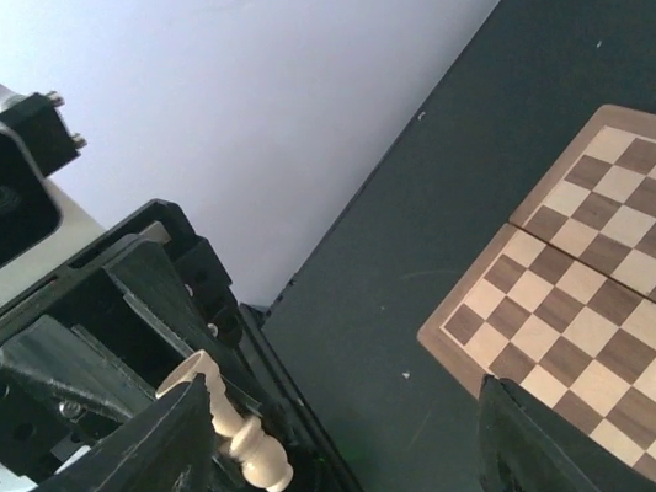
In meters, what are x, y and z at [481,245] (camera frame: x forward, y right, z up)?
(0.502, 0.161, 0.001)

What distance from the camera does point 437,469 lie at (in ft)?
1.405

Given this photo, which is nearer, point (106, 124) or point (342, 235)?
point (106, 124)

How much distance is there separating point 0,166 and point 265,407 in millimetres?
98

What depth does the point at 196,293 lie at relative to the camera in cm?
20.3

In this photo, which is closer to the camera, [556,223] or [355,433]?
[556,223]

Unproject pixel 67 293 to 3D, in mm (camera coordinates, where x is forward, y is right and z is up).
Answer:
(158, -86, -15)

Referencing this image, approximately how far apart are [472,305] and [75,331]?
0.369 m

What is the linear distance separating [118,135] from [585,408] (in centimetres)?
55.9

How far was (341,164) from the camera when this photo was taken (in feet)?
2.419

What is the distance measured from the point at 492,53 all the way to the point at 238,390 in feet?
2.046

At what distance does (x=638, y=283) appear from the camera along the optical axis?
359mm

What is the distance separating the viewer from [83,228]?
182 millimetres

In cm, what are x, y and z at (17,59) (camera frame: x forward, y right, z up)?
(50.4, -33.0, 19.8)

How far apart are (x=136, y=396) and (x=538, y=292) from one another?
363mm

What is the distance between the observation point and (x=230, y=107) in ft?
2.059

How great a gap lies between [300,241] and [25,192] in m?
0.623

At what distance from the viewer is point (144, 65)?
56.2cm

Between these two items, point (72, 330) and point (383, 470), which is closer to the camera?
point (72, 330)

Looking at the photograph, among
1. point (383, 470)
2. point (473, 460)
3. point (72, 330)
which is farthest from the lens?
point (383, 470)

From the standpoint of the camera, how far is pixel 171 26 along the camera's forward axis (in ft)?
1.828

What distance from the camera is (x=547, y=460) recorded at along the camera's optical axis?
64 mm

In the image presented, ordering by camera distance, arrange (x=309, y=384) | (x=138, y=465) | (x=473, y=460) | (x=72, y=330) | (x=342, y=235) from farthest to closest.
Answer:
(x=342, y=235)
(x=309, y=384)
(x=473, y=460)
(x=72, y=330)
(x=138, y=465)
